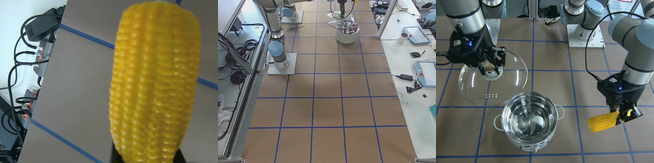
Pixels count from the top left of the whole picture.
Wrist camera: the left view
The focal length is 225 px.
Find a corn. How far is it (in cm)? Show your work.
Location: (153, 87)
Edge pixels: (109, 91), (194, 100)
Span in the image = √((194 − 109)² + (100 − 91)²) = 85 px
Actual span ≈ 5.2 cm
Distance from the camera = focal length × actual span ÷ span in the image = 225 × 5.2 ÷ 85 = 13.8 cm
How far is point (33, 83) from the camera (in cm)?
61.7
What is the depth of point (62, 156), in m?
0.51
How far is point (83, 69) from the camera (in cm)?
48.2
